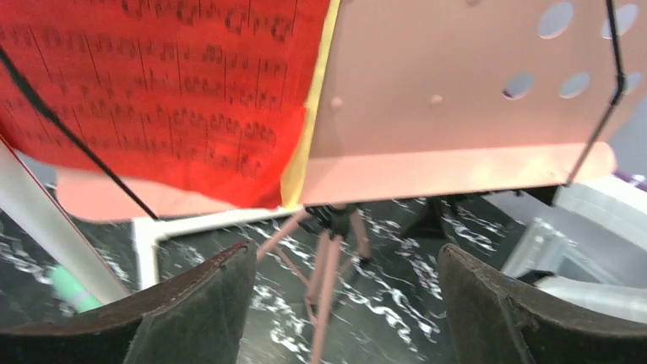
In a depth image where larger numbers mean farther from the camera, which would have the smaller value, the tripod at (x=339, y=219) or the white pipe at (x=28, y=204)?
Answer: The white pipe.
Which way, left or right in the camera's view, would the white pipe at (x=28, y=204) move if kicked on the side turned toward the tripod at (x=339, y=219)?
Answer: Left.
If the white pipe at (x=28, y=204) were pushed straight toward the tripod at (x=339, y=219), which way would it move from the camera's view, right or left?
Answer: Right.
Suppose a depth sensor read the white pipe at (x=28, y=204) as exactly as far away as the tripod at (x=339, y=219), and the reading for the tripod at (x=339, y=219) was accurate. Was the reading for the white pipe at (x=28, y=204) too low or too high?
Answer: Too high.
